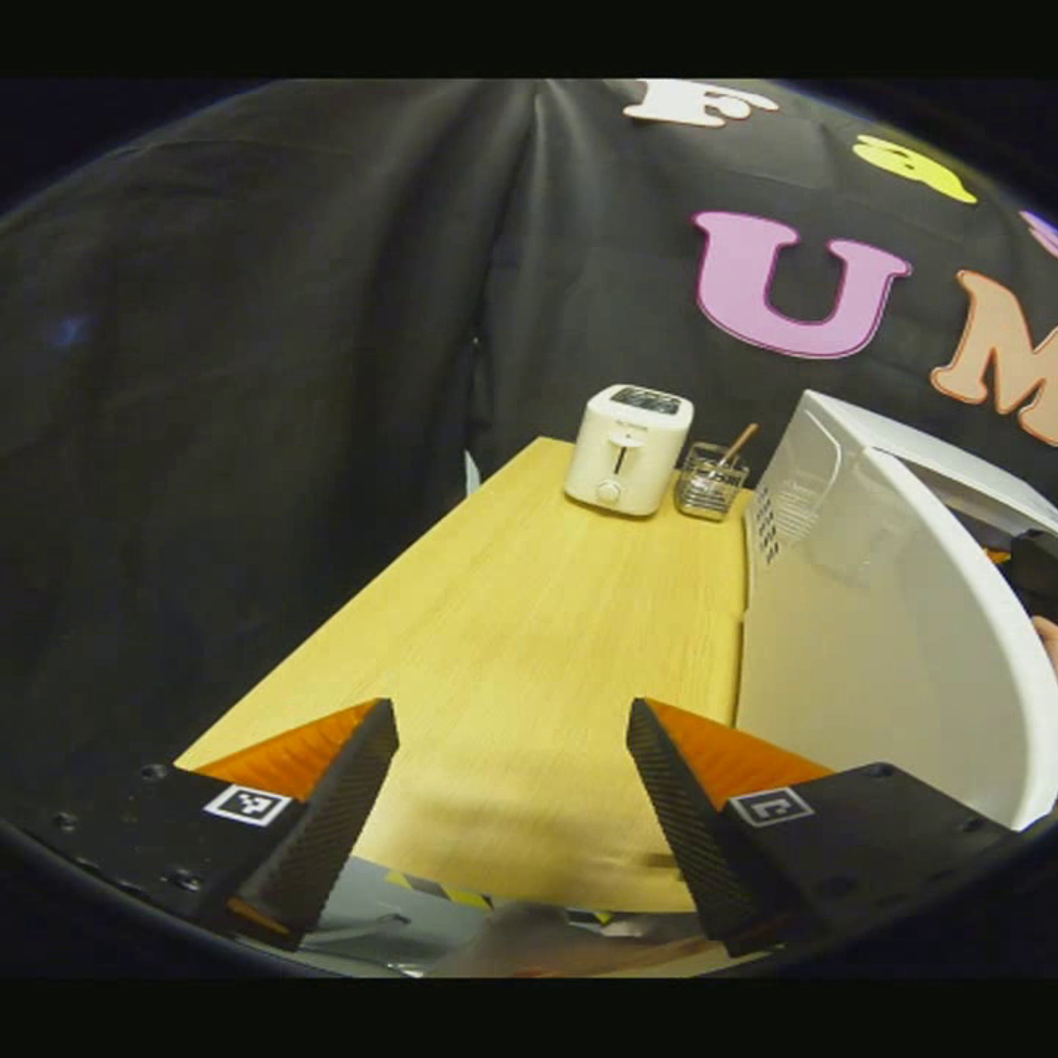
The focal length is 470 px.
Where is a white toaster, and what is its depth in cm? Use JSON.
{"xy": [628, 448], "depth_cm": 51.1}
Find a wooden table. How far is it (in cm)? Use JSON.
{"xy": [517, 647], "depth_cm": 36.8}
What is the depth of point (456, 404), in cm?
75.6
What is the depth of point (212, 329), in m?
0.314
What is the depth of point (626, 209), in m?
0.533
